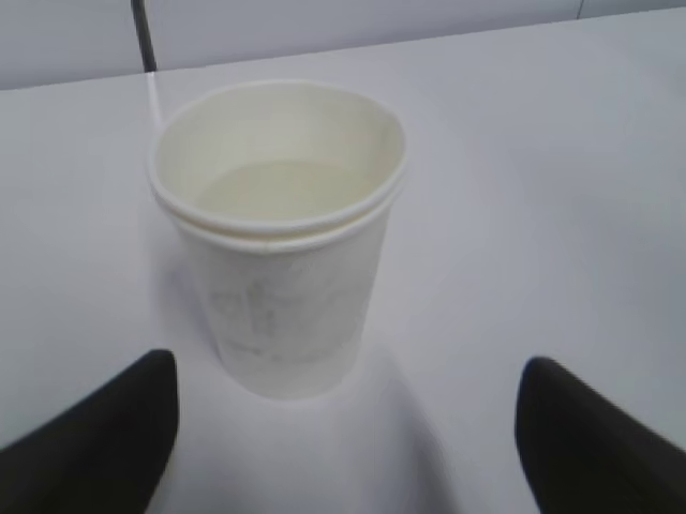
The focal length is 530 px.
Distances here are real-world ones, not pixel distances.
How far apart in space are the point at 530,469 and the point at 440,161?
0.193 metres

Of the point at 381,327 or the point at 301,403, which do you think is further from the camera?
the point at 381,327

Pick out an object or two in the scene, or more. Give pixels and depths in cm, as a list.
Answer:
- cup (280, 246): 11.2 cm

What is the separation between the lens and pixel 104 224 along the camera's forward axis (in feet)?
0.757

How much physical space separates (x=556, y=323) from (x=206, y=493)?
0.133 metres

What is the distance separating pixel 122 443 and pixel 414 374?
0.344 ft

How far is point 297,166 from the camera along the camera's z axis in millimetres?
177

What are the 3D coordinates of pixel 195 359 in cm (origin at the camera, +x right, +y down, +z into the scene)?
(-4.9, 4.0, 17.8)

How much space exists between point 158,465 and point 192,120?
0.092 meters

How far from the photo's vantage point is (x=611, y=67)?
392 millimetres

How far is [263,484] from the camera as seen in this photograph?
0.147m

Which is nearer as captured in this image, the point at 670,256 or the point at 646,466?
the point at 646,466

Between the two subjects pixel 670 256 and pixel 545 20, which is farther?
pixel 545 20

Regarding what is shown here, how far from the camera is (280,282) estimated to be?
0.122 m

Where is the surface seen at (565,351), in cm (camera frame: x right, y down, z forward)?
(7.8, 3.9, 18.6)

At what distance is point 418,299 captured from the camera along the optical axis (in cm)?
20.3

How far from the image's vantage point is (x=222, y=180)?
0.543ft

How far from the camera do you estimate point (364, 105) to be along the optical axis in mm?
165
